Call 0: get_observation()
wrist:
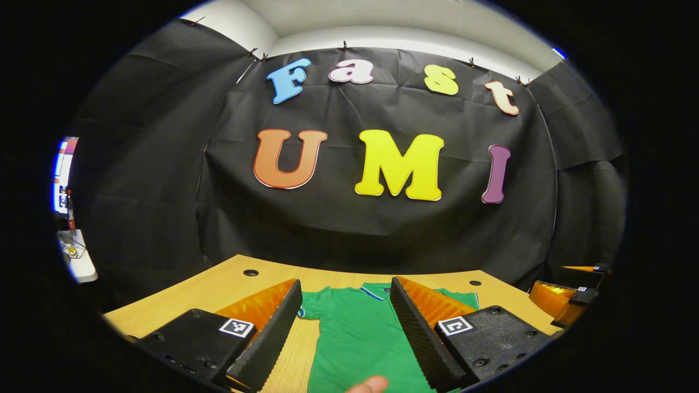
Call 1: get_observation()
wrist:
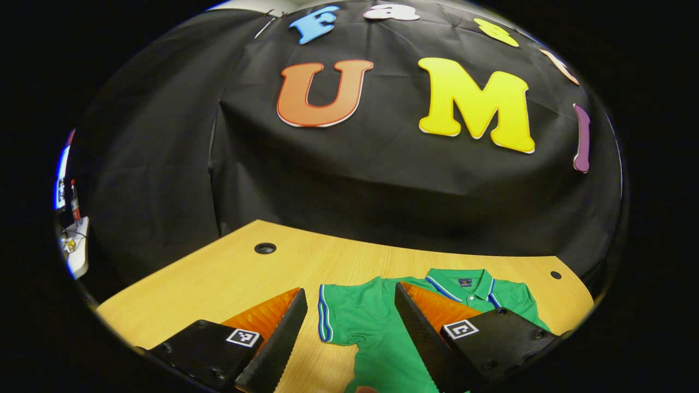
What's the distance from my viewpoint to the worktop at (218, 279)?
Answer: 22 cm
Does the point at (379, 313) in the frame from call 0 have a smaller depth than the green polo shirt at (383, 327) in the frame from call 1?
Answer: No
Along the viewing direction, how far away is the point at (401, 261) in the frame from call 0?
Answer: 67 cm
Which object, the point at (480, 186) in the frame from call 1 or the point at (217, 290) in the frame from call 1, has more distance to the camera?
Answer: The point at (480, 186) in the frame from call 1
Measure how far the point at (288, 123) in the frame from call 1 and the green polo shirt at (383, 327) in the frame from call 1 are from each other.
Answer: 59 cm
